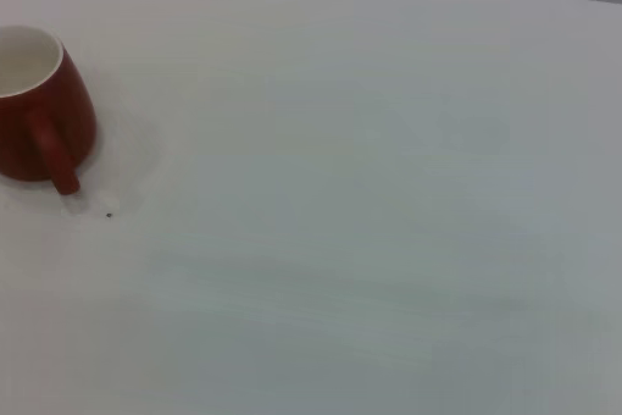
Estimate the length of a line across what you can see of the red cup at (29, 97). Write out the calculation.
Actual size: about 10.8 cm
Opposite edges: (29, 27), (29, 180)
Apparent size = 180 - 27 = 153 px
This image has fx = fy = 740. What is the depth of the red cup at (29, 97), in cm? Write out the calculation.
Depth = focal length * actual size / apparent size = 740 * 10.8 / 153 = 52.2 cm
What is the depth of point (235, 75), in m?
0.63
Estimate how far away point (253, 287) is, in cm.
52.8
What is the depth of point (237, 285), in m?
0.53
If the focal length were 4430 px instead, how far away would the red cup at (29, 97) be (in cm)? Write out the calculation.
Depth = focal length * actual size / apparent size = 4430 * 10.8 / 153 = 312.7 cm
